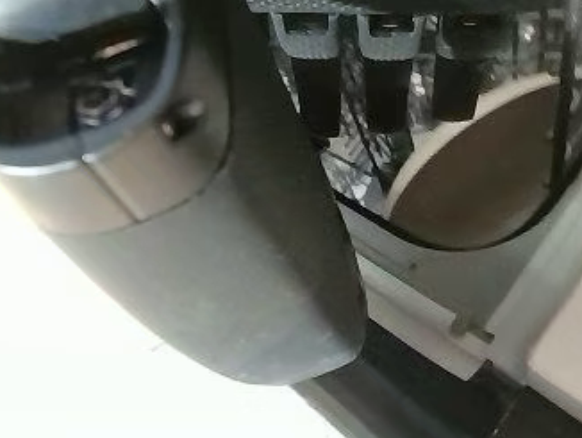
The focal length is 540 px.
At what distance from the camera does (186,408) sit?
112 mm

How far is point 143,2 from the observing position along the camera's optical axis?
0.054m

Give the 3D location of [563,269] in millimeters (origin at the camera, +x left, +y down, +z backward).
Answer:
(-59, 11, -112)

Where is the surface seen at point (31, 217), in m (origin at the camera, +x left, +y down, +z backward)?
(0.029, 0.000, -0.064)

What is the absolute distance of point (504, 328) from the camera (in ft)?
0.334

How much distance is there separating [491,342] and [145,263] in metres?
0.069

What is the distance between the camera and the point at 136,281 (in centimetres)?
6.5

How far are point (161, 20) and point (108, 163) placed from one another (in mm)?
15

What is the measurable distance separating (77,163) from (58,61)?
0.043 feet

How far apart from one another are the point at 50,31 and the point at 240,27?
0.061ft

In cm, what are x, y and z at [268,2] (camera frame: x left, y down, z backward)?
(0.3, -3.0, -7.8)

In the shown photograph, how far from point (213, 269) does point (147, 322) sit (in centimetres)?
1.3

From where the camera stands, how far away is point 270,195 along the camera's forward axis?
64 millimetres

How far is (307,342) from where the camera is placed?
0.270ft

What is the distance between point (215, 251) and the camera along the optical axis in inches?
2.43

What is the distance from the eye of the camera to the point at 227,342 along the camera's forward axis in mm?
73

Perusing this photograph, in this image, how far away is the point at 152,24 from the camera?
0.177ft
